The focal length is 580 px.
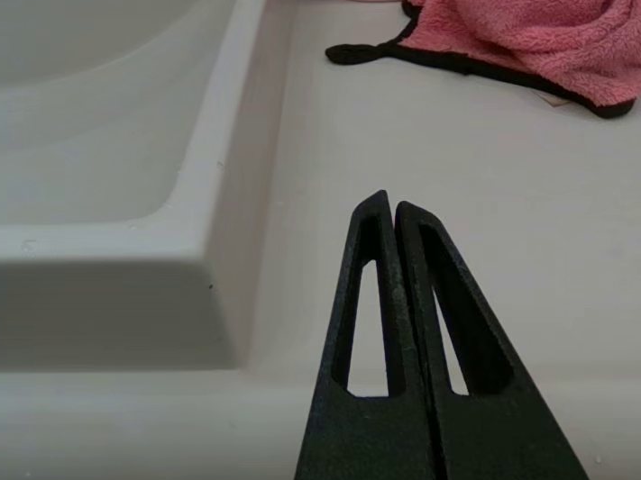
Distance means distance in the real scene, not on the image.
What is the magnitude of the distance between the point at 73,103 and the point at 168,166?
0.439 feet

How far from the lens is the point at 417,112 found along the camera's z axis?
1.006 feet

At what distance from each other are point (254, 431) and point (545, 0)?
0.256 metres

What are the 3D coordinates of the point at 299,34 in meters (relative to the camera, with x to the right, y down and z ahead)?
(-0.013, -0.133, 0.376)

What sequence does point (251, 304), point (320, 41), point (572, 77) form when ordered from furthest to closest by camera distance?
point (320, 41), point (572, 77), point (251, 304)

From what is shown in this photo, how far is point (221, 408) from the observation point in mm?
185

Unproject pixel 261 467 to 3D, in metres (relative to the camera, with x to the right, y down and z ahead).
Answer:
(-0.018, 0.069, 0.175)

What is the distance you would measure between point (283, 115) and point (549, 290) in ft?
0.545

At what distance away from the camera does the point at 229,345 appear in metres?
0.190

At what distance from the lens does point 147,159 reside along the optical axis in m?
0.337

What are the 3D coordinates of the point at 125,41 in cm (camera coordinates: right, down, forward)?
(-14.1, -14.3, 42.7)

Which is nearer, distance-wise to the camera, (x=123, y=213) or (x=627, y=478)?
(x=627, y=478)

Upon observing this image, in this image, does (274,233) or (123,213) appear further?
(123,213)

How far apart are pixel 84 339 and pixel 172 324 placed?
3.0cm

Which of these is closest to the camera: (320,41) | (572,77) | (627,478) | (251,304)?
(627,478)

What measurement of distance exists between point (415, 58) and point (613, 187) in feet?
0.464

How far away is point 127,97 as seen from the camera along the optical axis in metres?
0.396

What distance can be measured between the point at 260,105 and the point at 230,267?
102 mm

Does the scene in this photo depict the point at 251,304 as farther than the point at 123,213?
No

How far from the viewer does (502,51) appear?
330 mm

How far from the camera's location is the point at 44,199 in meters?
0.331

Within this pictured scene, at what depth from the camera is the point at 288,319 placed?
0.708 feet

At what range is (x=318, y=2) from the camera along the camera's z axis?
409 millimetres
